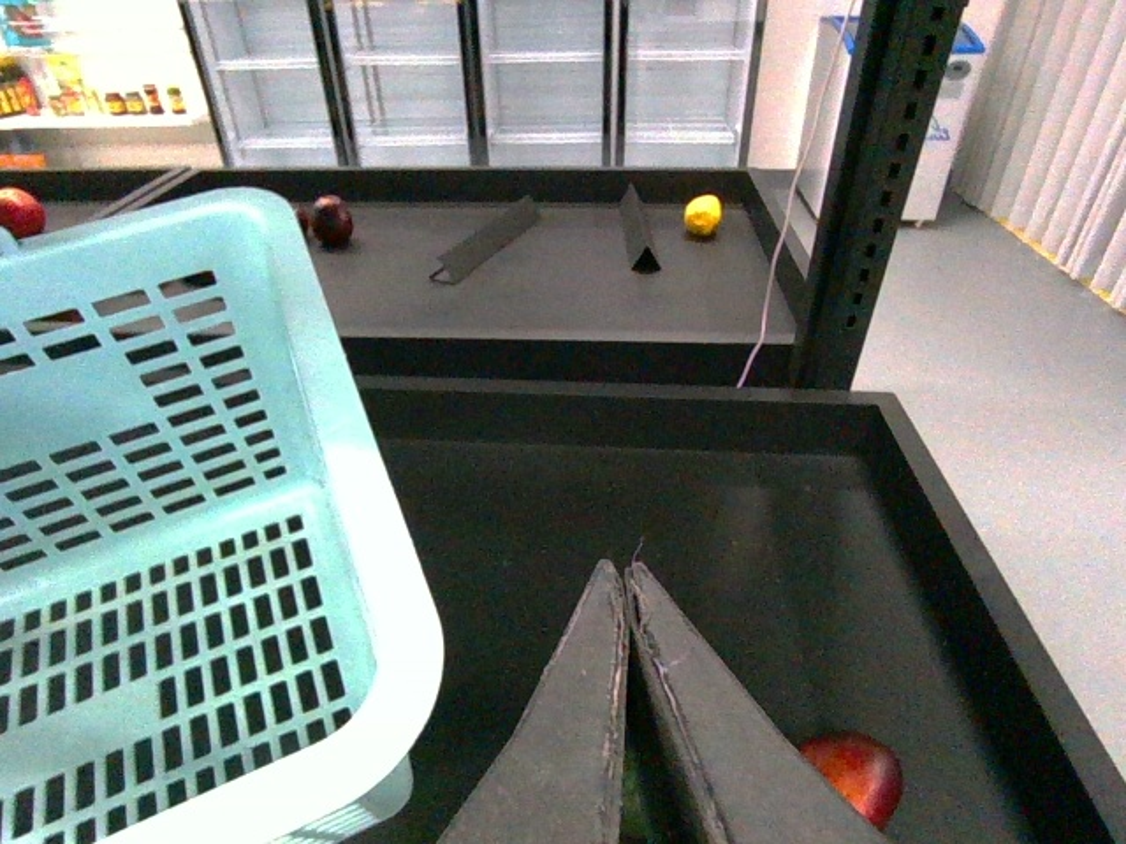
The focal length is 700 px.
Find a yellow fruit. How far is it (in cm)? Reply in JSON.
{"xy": [701, 215], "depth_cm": 130.7}
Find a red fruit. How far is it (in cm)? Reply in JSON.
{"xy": [857, 774], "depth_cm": 44.8}
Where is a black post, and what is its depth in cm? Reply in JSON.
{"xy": [871, 192], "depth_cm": 64.6}
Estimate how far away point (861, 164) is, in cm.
65.4
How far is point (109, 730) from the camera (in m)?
0.362
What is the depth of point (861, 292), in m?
0.711
